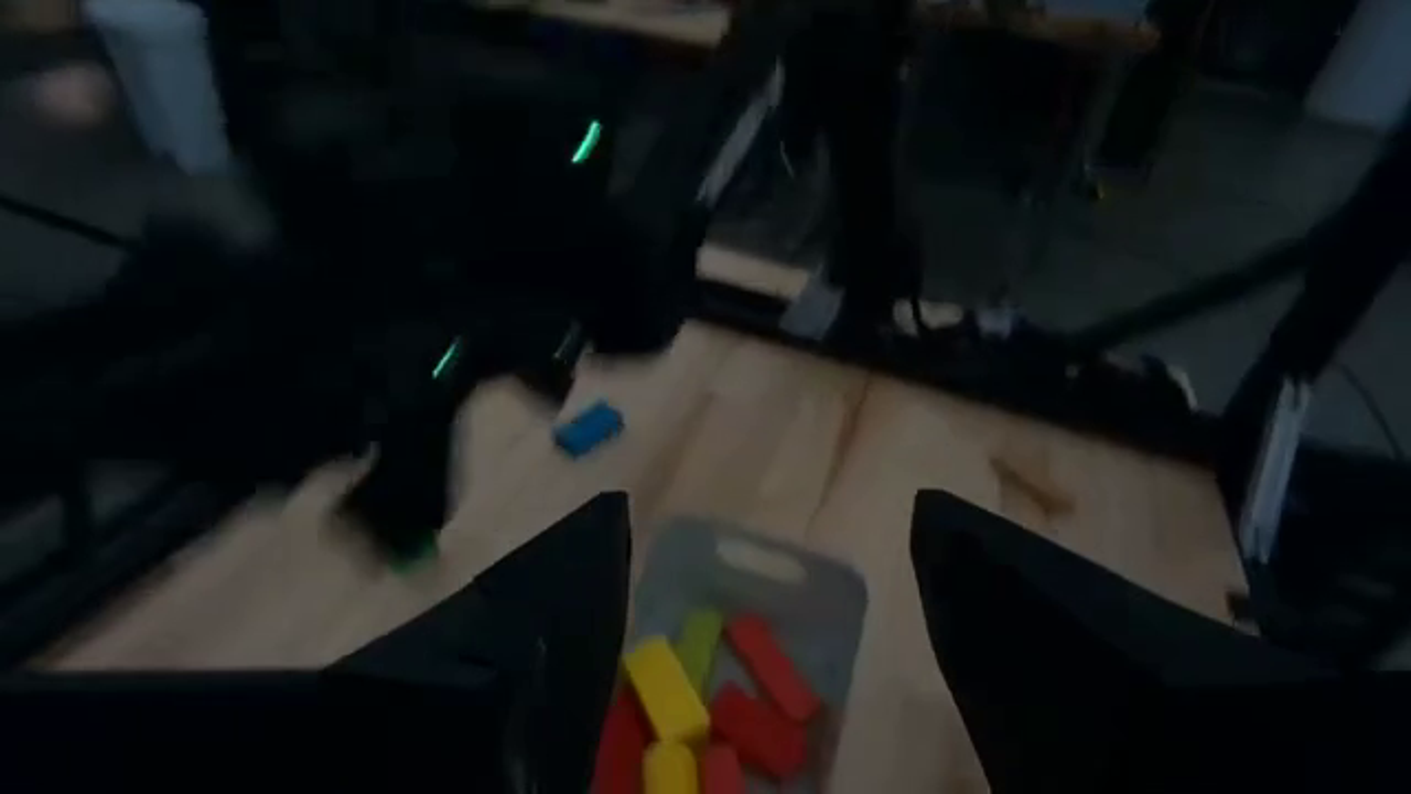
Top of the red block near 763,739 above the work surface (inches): 0.7
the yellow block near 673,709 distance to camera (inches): 15.5
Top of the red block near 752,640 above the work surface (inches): 0.7
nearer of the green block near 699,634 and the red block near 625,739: red block
